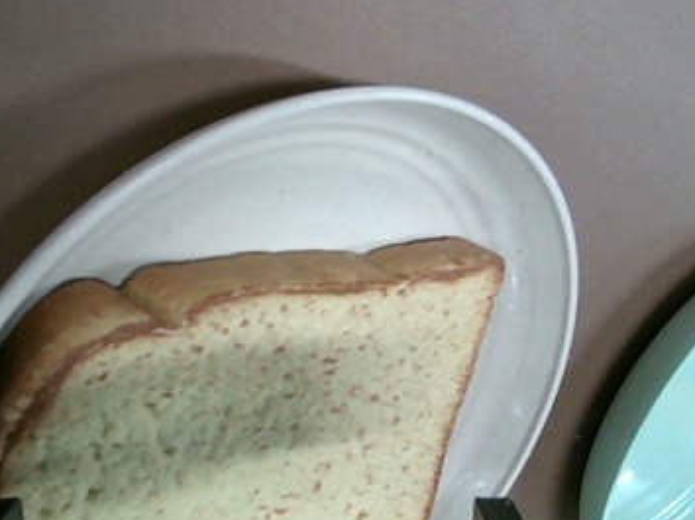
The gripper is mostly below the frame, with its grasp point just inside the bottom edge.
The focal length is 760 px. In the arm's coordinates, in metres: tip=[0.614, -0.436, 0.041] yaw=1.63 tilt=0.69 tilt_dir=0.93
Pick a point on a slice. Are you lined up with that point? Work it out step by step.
Slice: pixel (216, 434)
Where the gripper would land, going straight down: (200, 443)
Error right in the image ≈ 0.005 m
Error up in the image ≈ 0.001 m
Image right, in the arm's axes = (cos(yaw), sin(yaw)) = (cos(1.63), sin(1.63)) = (-0.059, 0.998)
Image up, in the arm's axes = (-sin(yaw), cos(yaw)) = (-0.998, -0.059)
Move = error right × image right + error up × image up = 0.005 × (-0.059, 0.998) + 0.001 × (-0.998, -0.059) = (-0.001, 0.005) m
Goal = tip + move = (0.614, -0.436) + (-0.001, 0.005) = (0.613, -0.431) m
Distance to move = √((-0.001)² + 0.005²) = 0.005 m
Lined up (within 0.02 m)? 0.005 < 0.02, so yes
